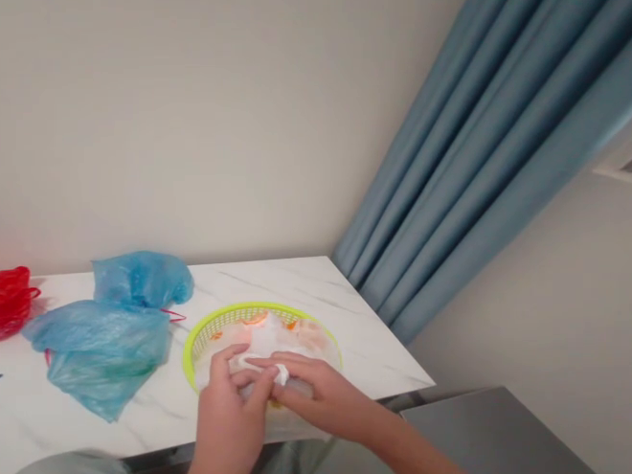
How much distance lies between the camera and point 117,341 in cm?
49.3

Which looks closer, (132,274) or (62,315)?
(62,315)

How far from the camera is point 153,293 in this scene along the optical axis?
26.02 inches

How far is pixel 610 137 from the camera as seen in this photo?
50.7 centimetres

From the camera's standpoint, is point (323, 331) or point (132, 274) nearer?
point (323, 331)

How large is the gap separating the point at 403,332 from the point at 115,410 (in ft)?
2.474

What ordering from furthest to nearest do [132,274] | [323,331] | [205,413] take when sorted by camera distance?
[132,274]
[323,331]
[205,413]

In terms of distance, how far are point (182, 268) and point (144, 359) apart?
1.150 ft

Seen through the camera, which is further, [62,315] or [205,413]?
[62,315]

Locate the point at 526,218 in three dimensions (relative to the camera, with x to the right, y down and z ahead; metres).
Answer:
(0.364, -0.039, 0.619)

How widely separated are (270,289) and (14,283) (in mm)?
665

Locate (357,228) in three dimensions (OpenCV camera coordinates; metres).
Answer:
(0.120, -0.031, 0.969)

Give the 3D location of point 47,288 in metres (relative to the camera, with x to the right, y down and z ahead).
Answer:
(-0.716, 0.179, 0.681)

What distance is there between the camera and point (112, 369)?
47.5 cm

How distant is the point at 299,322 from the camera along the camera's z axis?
51.9 cm

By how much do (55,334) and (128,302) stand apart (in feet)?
0.578

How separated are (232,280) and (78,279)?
42.9 centimetres

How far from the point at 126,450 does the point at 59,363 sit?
0.231 m

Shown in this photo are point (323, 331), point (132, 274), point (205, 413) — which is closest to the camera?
point (205, 413)

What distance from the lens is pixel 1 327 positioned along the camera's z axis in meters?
0.523

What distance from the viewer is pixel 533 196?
0.587 meters

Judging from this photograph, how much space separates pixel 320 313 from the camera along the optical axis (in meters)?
0.834

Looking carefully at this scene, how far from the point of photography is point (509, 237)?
65.0 centimetres
